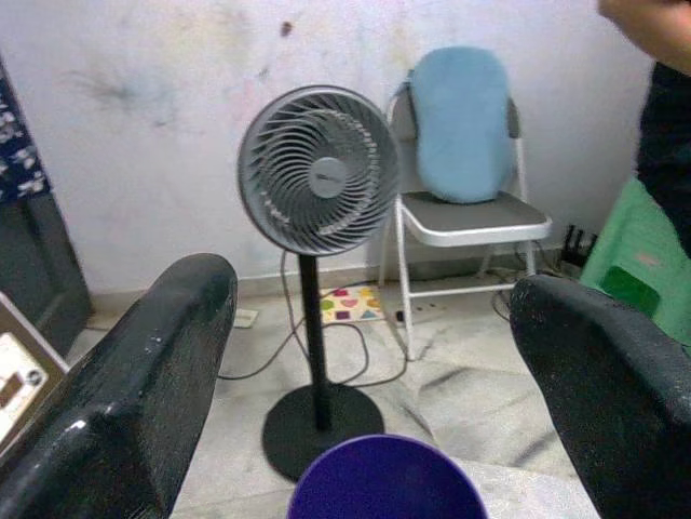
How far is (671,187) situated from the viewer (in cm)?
82.9

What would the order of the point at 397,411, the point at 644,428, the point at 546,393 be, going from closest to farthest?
the point at 644,428 → the point at 546,393 → the point at 397,411

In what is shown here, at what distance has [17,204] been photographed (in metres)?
1.16

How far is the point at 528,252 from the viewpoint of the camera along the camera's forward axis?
129.2 centimetres

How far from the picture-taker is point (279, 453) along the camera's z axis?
3.264ft

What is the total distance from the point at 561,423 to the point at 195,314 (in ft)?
0.23

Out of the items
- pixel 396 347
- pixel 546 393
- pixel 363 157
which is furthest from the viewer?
pixel 396 347

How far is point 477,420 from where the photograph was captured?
109.0 cm

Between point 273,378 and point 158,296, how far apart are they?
3.956 ft

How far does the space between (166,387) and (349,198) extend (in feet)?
2.15

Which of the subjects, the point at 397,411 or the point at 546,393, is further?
the point at 397,411

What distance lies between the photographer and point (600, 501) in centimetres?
7.3

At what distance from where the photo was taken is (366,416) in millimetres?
1073

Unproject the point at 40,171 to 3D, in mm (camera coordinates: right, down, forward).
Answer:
(-844, -241, 1213)

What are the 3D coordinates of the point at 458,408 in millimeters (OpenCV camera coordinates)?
(287, 383, 1124)

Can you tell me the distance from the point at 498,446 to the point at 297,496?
1.935 feet

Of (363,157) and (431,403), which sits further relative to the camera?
(431,403)

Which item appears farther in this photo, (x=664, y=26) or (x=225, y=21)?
(x=225, y=21)

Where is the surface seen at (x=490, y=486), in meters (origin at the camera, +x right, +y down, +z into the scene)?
(0.310, 0.487, 0.938)

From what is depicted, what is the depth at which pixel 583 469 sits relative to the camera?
0.255 ft

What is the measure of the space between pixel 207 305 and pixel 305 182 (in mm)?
609

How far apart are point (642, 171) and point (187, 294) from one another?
1.05m

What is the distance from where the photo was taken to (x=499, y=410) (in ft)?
3.66
